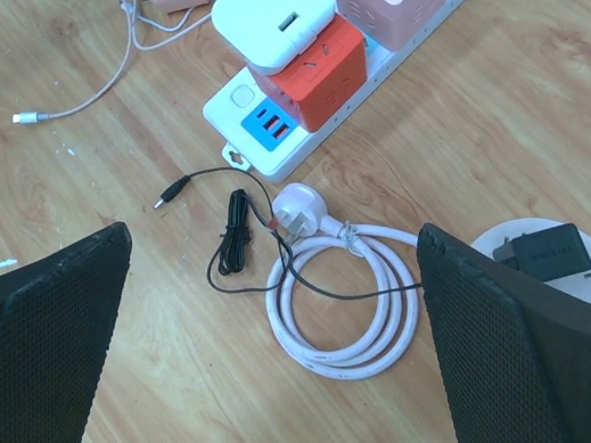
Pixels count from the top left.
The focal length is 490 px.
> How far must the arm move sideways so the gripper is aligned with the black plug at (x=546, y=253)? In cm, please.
Right by 13.9 cm
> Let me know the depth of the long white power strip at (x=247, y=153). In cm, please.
35.2 cm
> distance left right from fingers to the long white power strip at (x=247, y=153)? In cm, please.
Left by 2.6 cm
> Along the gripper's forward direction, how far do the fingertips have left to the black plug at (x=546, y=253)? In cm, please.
5.1 cm
